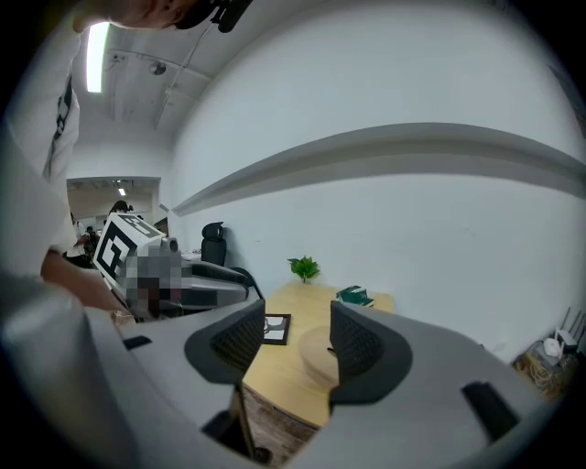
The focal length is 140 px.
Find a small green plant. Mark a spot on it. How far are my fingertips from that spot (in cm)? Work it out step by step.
Where the fingertips would meet: pixel (287, 299), depth: about 10.7 cm
Small green plant: pixel (304, 267), depth: about 80.0 cm
Forward = object depth - fingertip depth = 80.0 - 10.7 = 69.3 cm
Right of the fingertips: about 5.7 cm
Down from the fingertips: about 14.4 cm
Total distance = sqrt(forward^2 + right^2 + down^2) = sqrt(69.3^2 + 5.7^2 + 14.4^2) = 71.0 cm
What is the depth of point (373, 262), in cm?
63.8
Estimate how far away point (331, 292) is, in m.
0.719
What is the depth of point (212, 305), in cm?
13.0
